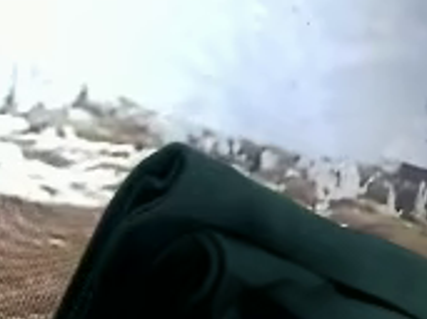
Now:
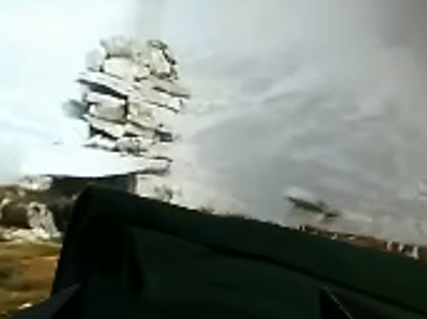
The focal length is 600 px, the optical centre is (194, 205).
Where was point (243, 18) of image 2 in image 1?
out of view
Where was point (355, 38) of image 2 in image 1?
out of view
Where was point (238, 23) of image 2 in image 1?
out of view
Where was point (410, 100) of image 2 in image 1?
out of view
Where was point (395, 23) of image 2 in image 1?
out of view
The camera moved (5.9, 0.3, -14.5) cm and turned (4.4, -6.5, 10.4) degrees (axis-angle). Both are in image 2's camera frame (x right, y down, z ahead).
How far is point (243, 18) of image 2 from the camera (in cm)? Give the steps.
Match in image 1: out of view, so can't triangulate
Estimated depth ≈ 33.0 cm
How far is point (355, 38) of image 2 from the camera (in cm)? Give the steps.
Match in image 1: out of view, so can't triangulate
Estimated depth ≈ 36.3 cm
